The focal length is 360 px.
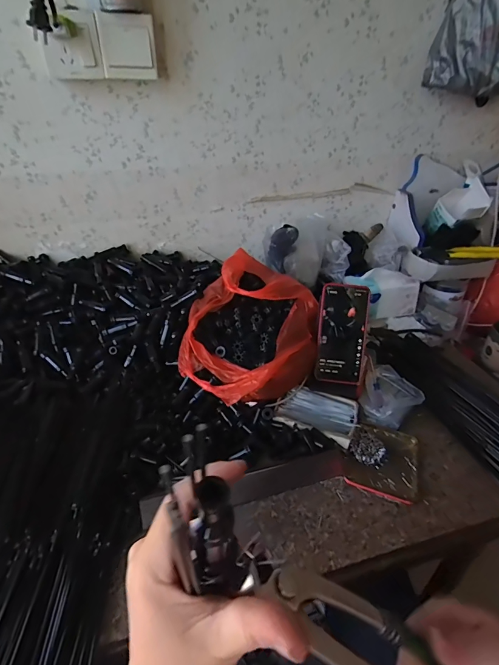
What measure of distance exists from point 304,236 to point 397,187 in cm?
33.2

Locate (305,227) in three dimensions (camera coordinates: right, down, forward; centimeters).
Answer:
(12.2, -22.9, 78.9)

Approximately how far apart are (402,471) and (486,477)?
0.395ft

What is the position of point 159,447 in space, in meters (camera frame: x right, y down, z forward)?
(-0.130, 0.167, 0.526)

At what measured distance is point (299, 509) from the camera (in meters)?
0.492

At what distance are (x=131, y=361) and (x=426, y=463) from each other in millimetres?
508

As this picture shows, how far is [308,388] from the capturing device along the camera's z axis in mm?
630

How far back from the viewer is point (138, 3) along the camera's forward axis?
1.816 ft

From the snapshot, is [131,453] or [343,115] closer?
[131,453]

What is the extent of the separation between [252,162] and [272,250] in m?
0.192

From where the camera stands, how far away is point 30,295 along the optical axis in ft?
2.271

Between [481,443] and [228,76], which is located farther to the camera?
[228,76]

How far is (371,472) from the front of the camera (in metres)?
0.540

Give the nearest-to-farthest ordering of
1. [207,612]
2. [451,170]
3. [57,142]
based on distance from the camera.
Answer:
[207,612]
[57,142]
[451,170]

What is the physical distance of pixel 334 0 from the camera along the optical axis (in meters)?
0.666

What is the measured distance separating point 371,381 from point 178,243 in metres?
0.520

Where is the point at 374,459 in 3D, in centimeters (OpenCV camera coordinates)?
(18.9, 19.2, 54.7)

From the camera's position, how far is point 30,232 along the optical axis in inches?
29.09

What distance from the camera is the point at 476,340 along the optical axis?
3.011 ft

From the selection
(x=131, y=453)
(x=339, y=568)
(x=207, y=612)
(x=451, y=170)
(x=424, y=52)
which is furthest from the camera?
(x=451, y=170)

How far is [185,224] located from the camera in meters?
0.822

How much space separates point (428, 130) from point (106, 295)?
836mm

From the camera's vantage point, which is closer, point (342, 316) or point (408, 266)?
point (342, 316)
